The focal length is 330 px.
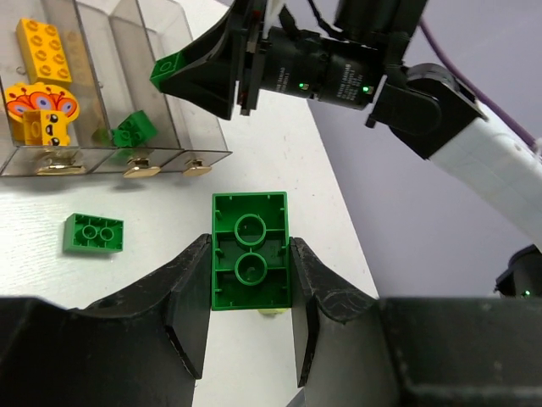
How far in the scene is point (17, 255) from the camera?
278 mm

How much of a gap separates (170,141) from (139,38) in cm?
13.6

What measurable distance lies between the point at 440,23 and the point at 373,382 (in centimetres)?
84.1

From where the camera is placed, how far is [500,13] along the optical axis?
63.3 cm

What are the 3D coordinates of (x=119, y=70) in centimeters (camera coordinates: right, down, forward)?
(-18.4, -17.2, 41.9)

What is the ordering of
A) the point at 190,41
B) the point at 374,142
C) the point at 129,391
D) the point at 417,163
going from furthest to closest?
1. the point at 374,142
2. the point at 417,163
3. the point at 190,41
4. the point at 129,391

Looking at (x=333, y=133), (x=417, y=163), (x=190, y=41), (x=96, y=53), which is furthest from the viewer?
(x=333, y=133)

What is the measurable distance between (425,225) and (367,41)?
22.90 inches

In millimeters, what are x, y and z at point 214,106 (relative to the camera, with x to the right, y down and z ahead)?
(-51, -102, 337)

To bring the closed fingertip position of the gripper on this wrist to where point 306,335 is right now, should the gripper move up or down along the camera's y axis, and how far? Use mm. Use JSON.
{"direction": "down", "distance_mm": 18}

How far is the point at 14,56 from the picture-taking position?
32.6cm

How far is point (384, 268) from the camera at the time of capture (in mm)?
820

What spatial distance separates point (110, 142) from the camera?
1.018 ft

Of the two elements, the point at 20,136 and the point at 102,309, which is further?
the point at 20,136

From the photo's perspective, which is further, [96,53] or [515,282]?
[96,53]

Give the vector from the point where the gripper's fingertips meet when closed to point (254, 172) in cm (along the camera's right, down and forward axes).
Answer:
(-1.2, -7.4, 41.7)

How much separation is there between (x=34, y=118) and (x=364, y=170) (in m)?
0.702

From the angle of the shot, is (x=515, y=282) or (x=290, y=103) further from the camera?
(x=290, y=103)

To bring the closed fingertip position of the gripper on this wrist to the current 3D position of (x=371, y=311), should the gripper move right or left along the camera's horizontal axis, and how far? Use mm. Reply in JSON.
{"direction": "right", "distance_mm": 18}

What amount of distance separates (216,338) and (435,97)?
13.64 inches

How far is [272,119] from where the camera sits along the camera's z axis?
669 mm

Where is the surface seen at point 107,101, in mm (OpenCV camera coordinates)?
(-186, -125, 391)

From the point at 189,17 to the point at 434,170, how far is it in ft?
1.921

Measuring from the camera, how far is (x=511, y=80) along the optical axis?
0.636m

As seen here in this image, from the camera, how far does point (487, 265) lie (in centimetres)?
69.6

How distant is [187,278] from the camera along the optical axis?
0.096 meters

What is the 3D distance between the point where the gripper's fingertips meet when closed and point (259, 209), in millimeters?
16
